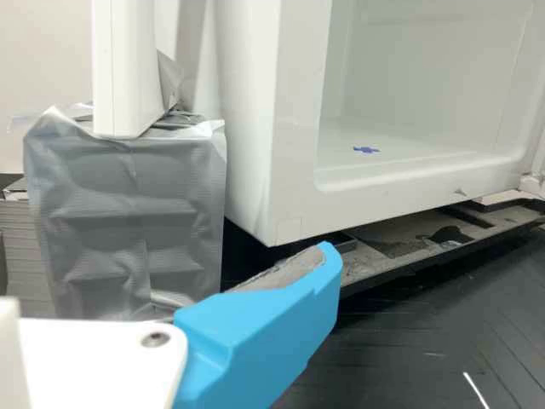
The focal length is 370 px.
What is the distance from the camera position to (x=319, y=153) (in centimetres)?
34.1

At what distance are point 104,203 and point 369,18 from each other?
471 mm

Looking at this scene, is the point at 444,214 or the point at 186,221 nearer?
the point at 186,221

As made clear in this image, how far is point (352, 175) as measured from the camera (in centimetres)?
27.3

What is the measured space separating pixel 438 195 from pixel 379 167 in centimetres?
6.3

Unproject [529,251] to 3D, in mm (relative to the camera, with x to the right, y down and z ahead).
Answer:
(228, 43, 339)

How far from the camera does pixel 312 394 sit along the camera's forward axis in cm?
18.3

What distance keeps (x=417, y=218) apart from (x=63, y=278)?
11.07 inches

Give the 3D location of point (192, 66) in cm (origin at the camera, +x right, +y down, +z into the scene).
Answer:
(-6.4, -10.4, 28.3)

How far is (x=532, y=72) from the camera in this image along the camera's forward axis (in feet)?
1.21

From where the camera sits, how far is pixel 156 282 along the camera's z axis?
0.711 ft

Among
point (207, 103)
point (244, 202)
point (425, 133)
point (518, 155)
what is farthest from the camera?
point (425, 133)

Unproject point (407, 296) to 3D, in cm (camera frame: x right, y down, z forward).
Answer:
(9.2, 6.5, 26.2)

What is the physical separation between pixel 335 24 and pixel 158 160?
44.2 cm

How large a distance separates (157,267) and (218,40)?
0.492 ft

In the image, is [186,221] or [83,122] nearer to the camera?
[83,122]

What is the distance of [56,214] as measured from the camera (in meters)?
0.19

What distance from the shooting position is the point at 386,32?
502 mm

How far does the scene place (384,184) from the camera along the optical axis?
0.28 meters

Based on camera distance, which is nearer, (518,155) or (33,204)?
(33,204)

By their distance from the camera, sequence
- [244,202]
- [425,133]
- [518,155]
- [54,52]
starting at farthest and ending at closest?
[54,52] > [425,133] > [518,155] > [244,202]

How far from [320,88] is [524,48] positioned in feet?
0.93

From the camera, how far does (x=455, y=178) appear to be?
0.33 meters
